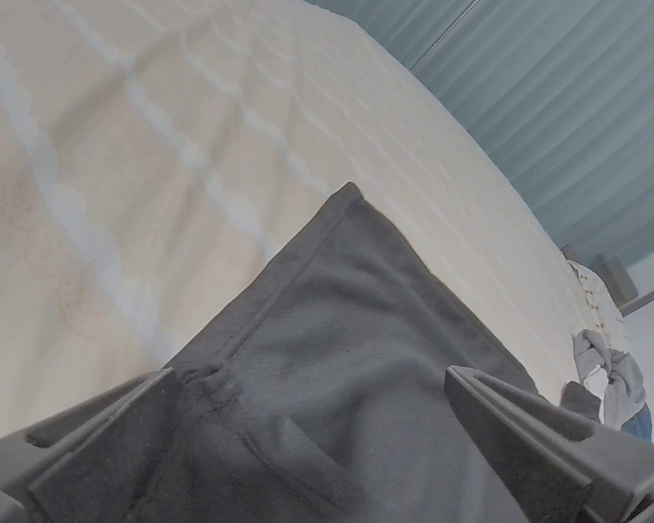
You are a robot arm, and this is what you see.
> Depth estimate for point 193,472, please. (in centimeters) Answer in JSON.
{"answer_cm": 8.2}
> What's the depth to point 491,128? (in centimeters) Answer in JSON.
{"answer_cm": 124.6}
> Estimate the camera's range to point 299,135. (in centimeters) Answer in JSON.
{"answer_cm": 23.7}
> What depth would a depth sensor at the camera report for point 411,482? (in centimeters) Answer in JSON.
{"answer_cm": 13.6}
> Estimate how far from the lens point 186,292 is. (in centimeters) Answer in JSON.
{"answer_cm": 12.0}
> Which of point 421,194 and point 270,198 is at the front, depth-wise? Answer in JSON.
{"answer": "point 270,198"}
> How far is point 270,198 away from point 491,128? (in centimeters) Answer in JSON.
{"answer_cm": 149.2}
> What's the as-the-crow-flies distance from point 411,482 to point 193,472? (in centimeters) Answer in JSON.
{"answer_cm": 11.5}
